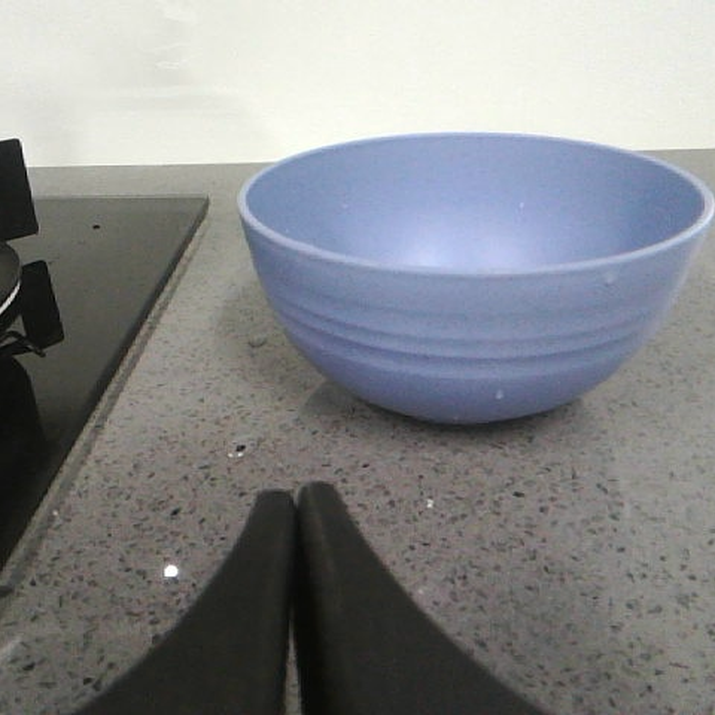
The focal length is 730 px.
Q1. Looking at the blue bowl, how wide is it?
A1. 12.0 cm

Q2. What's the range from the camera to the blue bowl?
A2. 17.9 cm

